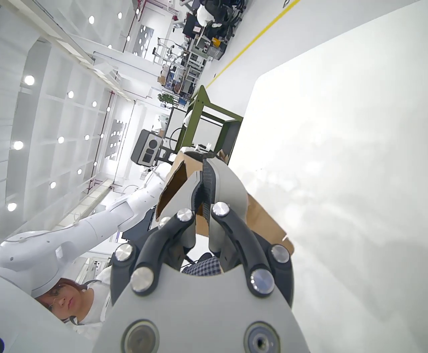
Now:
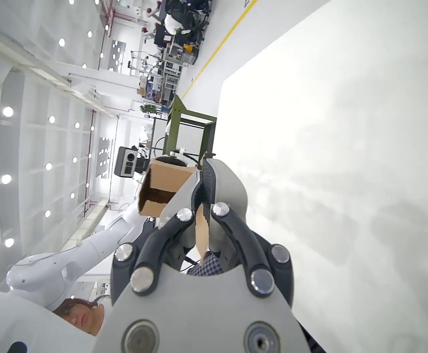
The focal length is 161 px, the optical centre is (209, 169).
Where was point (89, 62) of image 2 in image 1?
[115, 43]
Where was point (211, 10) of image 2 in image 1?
[246, 7]
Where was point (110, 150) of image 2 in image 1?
[122, 133]
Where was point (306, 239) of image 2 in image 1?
[343, 270]
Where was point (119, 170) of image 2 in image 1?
[138, 157]
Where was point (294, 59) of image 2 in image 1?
[354, 60]
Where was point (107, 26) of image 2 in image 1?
[138, 10]
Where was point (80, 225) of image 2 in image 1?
[82, 201]
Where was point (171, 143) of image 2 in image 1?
[188, 136]
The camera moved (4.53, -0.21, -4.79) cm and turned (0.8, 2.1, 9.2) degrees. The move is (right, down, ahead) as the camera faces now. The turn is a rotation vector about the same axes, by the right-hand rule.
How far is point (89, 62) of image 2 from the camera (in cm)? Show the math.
Match in image 1: (115, 43)
Lens distortion: too large to triangulate
Depth by eye ≈ 474.5 cm
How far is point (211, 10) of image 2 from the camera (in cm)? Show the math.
Match in image 1: (246, 7)
Lens distortion: too large to triangulate
Depth by eye ≈ 282.4 cm
